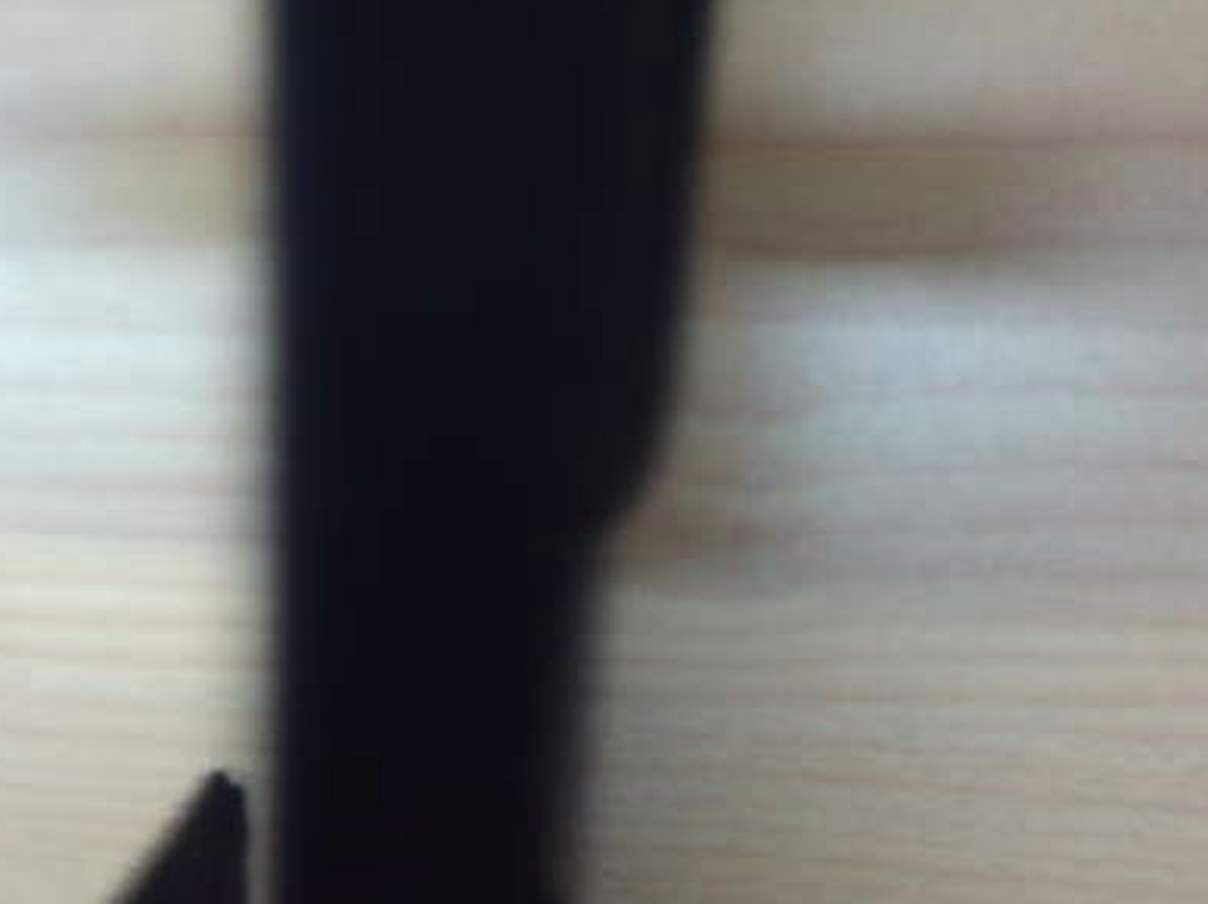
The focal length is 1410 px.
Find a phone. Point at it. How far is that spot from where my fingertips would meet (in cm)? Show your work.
Where the fingertips would meet: pixel (364, 831), depth ≈ 9.6 cm
Phone: pixel (479, 159), depth ≈ 11.9 cm
Forward = object depth - fingertip depth = 11.9 - 9.6 = 2.3 cm
Right of the fingertips ≈ 0.8 cm
Down from the fingertips ≈ -4.7 cm
Straight-line distance = √(forward² + right² + down²) = √(2.3² + 0.8² + (-4.7)²) = 5.3 cm
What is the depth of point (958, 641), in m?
0.13
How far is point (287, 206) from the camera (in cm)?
12.2
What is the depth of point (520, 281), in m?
0.12
